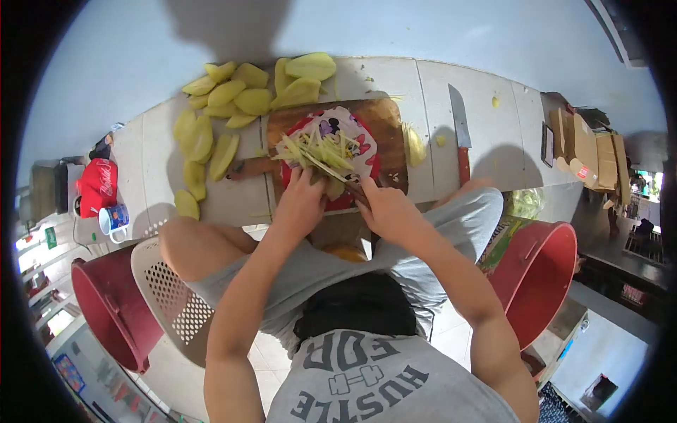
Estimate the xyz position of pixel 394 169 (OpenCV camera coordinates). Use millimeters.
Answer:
(102, -89, 460)

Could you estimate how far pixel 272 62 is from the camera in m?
0.381

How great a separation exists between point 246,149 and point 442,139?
472 millimetres

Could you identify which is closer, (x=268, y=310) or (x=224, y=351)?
(x=224, y=351)

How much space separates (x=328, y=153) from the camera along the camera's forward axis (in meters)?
0.425

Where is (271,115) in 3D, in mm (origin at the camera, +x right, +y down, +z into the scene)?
(-164, -204, 414)

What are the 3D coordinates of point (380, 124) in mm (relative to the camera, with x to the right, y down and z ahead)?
(71, -184, 438)

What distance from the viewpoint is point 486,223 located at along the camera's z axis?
1.242ft

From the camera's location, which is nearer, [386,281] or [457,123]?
[386,281]

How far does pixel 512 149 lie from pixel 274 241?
71.5 centimetres

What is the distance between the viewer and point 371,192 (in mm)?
344

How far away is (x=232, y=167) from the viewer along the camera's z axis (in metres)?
0.424

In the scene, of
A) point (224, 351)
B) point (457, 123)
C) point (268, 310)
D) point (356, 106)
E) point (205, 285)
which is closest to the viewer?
point (224, 351)

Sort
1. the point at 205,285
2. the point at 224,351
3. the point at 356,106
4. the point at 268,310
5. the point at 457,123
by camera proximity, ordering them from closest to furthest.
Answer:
the point at 224,351
the point at 205,285
the point at 268,310
the point at 356,106
the point at 457,123

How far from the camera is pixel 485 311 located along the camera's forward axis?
10.74 inches

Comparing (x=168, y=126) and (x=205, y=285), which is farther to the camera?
(x=168, y=126)

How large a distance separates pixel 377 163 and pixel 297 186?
0.627 ft

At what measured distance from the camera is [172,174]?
0.400m

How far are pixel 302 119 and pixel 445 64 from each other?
1.414 ft

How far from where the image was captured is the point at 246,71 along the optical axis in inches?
15.41

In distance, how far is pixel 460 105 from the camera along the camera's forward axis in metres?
0.483

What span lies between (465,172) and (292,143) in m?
0.432

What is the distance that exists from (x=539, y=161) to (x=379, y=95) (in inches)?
26.45
